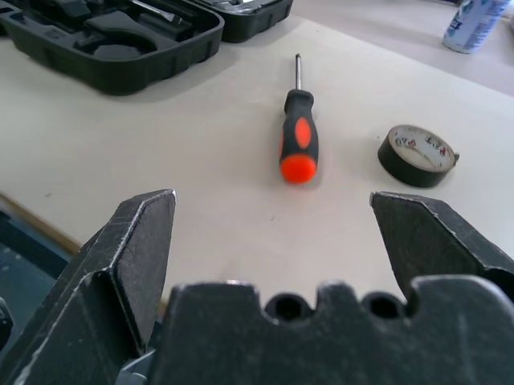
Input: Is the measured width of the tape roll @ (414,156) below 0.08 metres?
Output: yes
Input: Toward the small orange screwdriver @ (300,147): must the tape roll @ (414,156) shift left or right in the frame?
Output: left
